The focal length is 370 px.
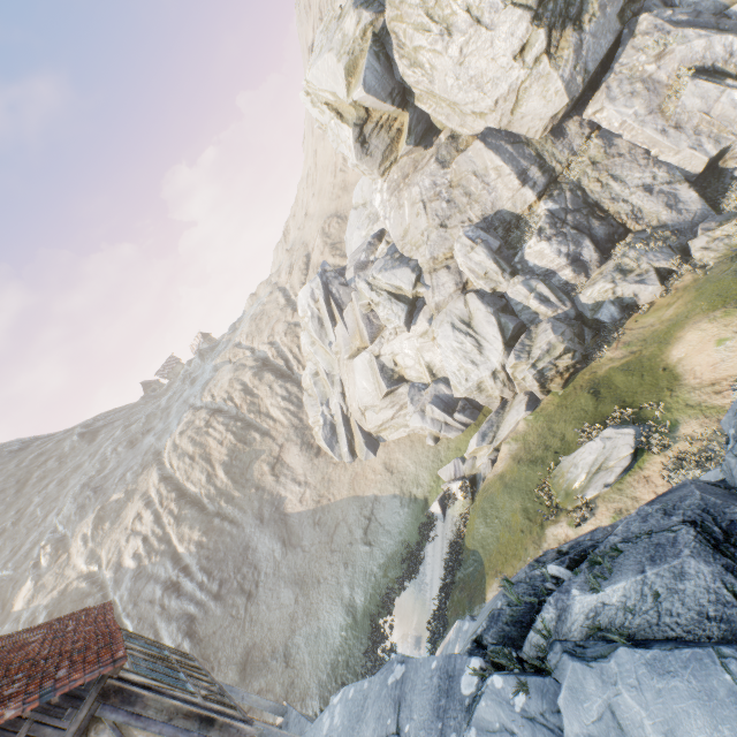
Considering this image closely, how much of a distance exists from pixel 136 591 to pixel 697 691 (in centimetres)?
4087

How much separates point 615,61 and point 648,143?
415 cm

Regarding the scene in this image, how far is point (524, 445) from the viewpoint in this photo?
17812 millimetres

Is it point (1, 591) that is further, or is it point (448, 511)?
point (1, 591)

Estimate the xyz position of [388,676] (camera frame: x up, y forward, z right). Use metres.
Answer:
(-4.38, 5.24, 0.29)

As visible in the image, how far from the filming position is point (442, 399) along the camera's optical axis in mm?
24203

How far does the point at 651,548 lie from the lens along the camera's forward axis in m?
3.76

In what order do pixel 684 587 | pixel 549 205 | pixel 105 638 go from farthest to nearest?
1. pixel 549 205
2. pixel 105 638
3. pixel 684 587

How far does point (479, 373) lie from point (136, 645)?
1830 centimetres

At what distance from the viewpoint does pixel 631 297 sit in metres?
16.9

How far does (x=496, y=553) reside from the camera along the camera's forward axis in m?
15.7

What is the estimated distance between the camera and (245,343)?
180ft

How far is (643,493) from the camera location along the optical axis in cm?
1148

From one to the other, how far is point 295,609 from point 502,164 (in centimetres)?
3041

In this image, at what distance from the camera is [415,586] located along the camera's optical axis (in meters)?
19.3

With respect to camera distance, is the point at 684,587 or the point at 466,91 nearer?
the point at 684,587

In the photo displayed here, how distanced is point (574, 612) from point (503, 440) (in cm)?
1643

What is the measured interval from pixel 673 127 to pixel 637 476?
53.0ft

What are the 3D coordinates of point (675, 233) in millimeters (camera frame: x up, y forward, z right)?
(6225, 16953, 14119)

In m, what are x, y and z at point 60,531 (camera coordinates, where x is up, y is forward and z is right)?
(-22.00, 49.75, -41.59)

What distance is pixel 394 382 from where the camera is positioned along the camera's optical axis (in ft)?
89.1

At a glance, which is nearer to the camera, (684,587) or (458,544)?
(684,587)

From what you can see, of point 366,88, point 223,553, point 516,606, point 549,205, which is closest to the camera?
point 516,606
